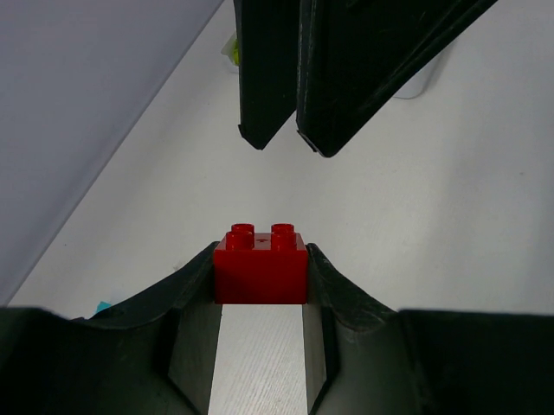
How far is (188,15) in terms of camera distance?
690mm

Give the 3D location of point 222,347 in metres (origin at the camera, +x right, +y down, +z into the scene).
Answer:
(-0.058, 0.153, 0.380)

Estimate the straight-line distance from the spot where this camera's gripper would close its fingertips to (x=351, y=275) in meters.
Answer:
0.24

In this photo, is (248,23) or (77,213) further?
(77,213)

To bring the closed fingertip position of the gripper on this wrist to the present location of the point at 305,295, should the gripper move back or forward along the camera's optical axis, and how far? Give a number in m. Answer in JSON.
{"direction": "back", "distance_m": 0.031}

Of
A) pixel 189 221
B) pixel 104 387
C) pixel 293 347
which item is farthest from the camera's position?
pixel 189 221

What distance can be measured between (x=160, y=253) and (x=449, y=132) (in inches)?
16.01

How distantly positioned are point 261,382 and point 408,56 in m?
0.35

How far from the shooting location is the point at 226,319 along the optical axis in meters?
0.39

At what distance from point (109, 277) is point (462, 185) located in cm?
47.3

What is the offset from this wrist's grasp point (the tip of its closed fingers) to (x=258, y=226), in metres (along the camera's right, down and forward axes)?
(-0.014, 0.001, 0.288)

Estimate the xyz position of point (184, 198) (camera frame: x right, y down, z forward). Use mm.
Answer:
(-131, -21, 501)

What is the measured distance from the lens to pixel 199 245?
45.4 centimetres

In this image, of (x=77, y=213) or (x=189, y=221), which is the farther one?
(x=77, y=213)

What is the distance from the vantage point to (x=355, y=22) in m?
0.08

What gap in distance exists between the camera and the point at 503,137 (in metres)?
0.38

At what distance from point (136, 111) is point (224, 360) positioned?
19.45 inches

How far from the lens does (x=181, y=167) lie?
0.53m

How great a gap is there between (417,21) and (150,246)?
461 millimetres

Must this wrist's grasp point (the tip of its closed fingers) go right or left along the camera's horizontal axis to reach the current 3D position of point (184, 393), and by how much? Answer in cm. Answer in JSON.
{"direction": "left", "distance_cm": 1.7}

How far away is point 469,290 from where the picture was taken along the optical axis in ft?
1.07

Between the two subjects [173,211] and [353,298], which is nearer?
[353,298]

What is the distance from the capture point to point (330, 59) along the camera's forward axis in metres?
0.08

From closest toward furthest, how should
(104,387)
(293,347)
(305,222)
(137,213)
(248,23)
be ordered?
(104,387) → (248,23) → (293,347) → (305,222) → (137,213)

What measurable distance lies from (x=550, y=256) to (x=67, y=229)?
0.65m

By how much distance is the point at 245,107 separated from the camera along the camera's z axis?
0.16 m

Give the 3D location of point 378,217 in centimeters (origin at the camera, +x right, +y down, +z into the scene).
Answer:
(12.1, 0.5, 39.0)
